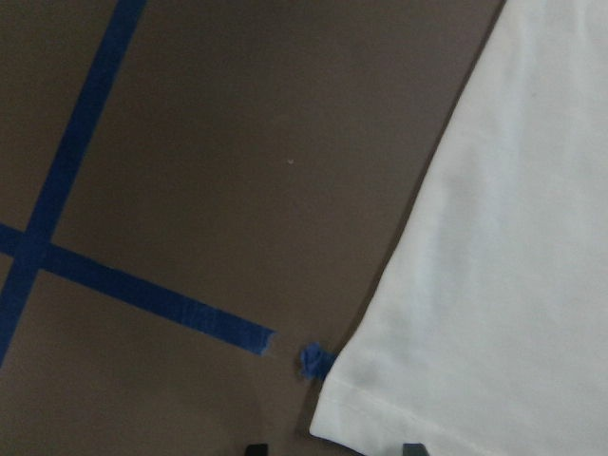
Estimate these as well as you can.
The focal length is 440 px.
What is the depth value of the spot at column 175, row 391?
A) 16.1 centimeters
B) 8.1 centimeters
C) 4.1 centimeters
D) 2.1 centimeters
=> A) 16.1 centimeters
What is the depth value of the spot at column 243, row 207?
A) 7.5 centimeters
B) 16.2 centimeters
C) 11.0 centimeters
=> B) 16.2 centimeters
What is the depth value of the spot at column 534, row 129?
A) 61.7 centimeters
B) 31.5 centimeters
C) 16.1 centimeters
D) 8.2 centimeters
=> C) 16.1 centimeters
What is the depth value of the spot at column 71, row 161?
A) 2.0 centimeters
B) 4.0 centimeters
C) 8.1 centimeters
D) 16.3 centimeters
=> D) 16.3 centimeters
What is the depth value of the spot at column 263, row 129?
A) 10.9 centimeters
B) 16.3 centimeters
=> B) 16.3 centimeters
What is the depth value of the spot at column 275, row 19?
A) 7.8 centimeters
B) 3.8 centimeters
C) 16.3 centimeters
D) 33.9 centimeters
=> C) 16.3 centimeters
